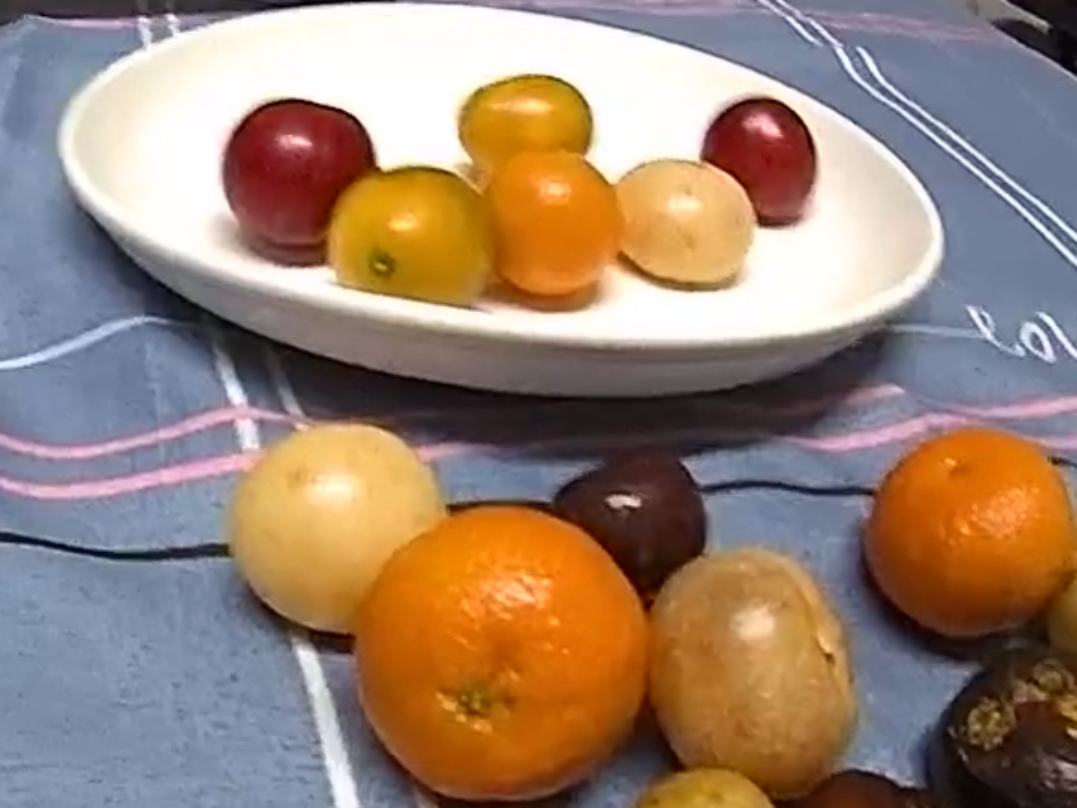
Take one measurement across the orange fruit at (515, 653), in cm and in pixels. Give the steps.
Actual span ~ 4.4 cm
Opposite edges: (355, 653), (646, 653)
Span in the image = 646 - 355 = 291 px
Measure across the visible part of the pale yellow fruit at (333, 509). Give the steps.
Actual span ~ 3.8 cm
Opposite edges: (260, 600), (394, 434)
Span in the image = sqrt((394 - 260)**2 + (600 - 434)**2) = 213 px
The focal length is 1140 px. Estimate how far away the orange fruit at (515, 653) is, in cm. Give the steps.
Distance = focal length * actual span / span in the image = 1140 * 4.4 / 291 = 17.2 cm
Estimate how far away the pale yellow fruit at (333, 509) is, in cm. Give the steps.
Distance = focal length * actual span / span in the image = 1140 * 3.8 / 213 = 20.3 cm
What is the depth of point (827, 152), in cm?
34.7
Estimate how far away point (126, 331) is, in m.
0.268
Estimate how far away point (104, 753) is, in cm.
18.4
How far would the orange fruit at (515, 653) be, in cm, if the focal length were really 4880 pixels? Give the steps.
Distance = focal length * actual span / span in the image = 4880 * 4.4 / 291 = 73.8 cm
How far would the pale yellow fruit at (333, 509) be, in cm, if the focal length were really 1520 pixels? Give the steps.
Distance = focal length * actual span / span in the image = 1520 * 3.8 / 213 = 27.1 cm
